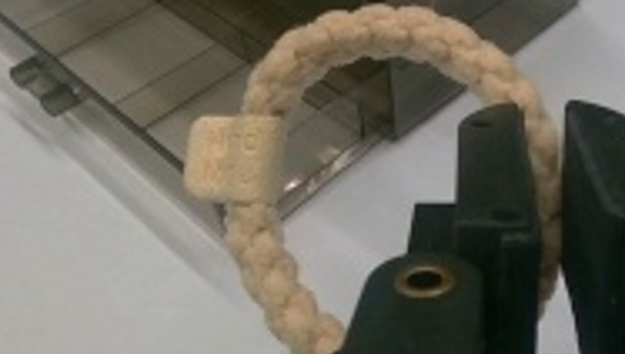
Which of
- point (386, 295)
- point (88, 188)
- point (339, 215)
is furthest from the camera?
point (88, 188)

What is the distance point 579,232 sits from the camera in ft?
0.259

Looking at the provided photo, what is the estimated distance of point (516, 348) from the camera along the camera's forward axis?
7.1 centimetres

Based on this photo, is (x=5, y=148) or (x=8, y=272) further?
(x=5, y=148)

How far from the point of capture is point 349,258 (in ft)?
0.825

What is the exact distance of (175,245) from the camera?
0.879ft

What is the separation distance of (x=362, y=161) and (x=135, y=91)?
10.5cm

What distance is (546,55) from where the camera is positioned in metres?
0.314

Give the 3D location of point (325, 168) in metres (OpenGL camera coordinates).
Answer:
(0.006, 0.003, -0.275)

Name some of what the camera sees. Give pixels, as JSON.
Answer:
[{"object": "bracelet", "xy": [332, 158]}]

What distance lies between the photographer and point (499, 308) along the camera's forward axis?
7.0cm

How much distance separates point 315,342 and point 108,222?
20.2cm

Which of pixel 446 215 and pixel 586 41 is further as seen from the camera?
pixel 586 41

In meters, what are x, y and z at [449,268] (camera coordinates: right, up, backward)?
(0.013, -0.009, -0.069)

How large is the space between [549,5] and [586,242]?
10.53 inches

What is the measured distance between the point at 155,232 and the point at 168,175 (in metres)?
0.021

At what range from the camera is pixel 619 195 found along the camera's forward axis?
0.070 metres

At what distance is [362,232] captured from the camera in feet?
0.850
